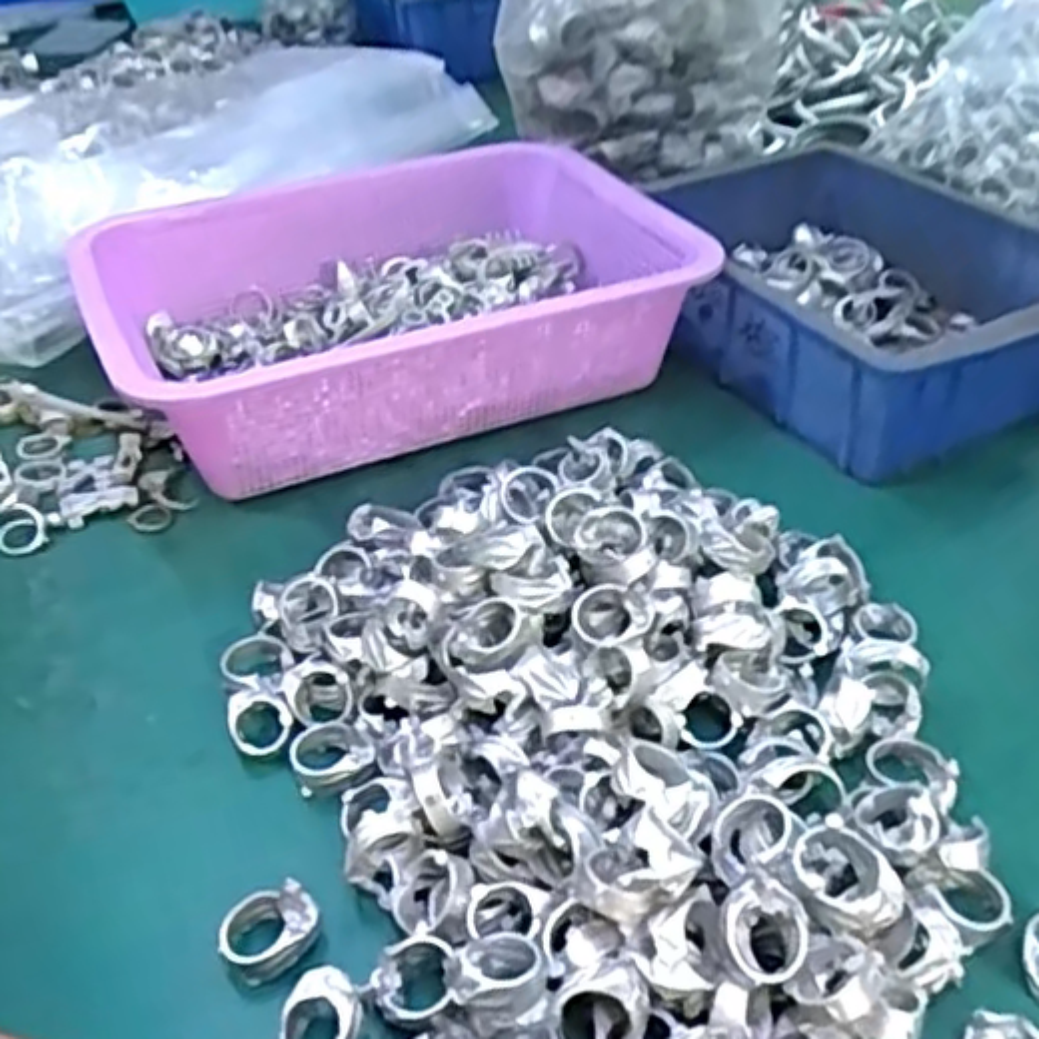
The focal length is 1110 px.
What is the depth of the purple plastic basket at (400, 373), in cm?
60.2
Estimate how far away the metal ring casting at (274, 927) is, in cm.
34.0
